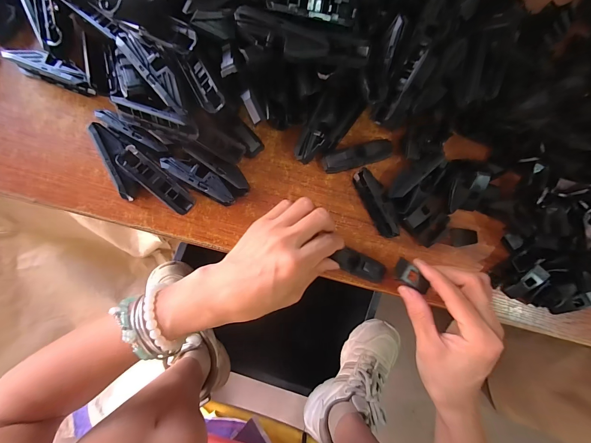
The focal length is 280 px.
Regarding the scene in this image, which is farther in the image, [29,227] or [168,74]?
[29,227]

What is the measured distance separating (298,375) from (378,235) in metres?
0.49

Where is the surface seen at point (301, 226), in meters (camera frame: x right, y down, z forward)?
(0.004, 0.004, 0.220)

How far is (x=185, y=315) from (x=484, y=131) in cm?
33.9

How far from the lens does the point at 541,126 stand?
0.921 feet

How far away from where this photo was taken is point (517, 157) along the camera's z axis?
288 millimetres

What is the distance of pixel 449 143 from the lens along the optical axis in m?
0.30

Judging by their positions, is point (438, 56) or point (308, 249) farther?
point (438, 56)

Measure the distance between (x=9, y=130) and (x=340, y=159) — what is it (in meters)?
0.31

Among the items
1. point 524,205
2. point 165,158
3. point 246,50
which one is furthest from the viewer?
point 524,205

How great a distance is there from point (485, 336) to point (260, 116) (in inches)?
9.74

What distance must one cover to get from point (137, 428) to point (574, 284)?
1.397ft

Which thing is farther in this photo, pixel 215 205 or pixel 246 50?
pixel 215 205

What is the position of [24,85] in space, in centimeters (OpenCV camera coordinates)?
(-25.5, -12.8, 25.8)

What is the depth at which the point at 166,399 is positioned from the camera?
286 millimetres

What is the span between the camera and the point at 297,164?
0.28 metres

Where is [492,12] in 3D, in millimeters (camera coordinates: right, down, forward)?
(191, -203, 265)

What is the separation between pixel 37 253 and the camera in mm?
704

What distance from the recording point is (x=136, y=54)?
216 millimetres

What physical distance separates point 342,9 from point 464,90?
14.0 cm

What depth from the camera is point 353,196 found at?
0.935 ft

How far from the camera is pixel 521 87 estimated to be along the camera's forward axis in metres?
0.28

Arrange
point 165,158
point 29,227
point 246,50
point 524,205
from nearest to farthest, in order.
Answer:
point 246,50 → point 165,158 → point 524,205 → point 29,227
